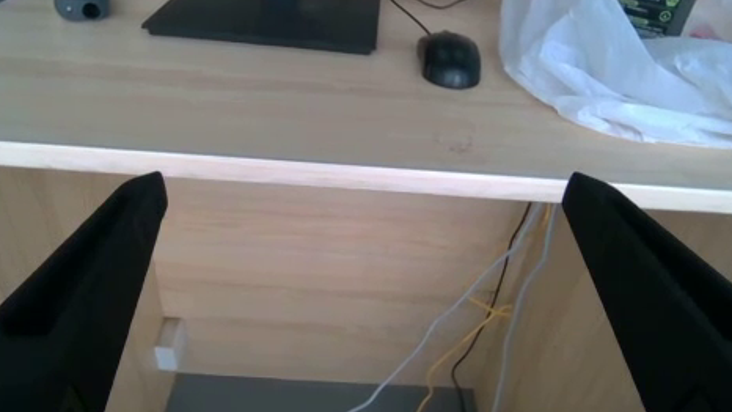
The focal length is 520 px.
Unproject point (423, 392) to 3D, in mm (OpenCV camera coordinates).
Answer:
(136, 443, 1240)

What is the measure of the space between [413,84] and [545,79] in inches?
4.26

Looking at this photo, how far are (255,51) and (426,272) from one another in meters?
0.667

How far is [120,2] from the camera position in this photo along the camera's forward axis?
21.90 inches

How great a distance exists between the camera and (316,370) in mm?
1239

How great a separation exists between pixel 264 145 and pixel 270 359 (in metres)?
0.973

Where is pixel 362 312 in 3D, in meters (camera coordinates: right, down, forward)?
(-0.009, 0.228, 1.112)

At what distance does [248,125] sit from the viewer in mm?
367

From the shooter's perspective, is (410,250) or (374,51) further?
(410,250)

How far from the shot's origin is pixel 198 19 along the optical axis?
506mm

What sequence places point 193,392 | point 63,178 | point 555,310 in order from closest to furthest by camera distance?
1. point 63,178
2. point 555,310
3. point 193,392

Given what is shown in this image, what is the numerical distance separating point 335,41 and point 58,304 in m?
0.448

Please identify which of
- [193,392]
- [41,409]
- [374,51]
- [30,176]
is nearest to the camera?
[41,409]

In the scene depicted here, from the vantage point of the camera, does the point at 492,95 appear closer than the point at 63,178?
Yes

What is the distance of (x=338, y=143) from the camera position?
35.6 centimetres

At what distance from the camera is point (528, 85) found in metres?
0.447

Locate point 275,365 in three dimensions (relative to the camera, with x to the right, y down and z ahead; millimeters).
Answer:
(-217, 384, 1232)

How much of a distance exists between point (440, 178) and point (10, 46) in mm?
400

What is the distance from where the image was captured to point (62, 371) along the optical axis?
73mm

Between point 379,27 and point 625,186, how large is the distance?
0.322 metres

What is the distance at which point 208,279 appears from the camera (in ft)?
3.465

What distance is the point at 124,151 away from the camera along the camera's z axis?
0.324 metres

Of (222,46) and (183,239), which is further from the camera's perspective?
(183,239)
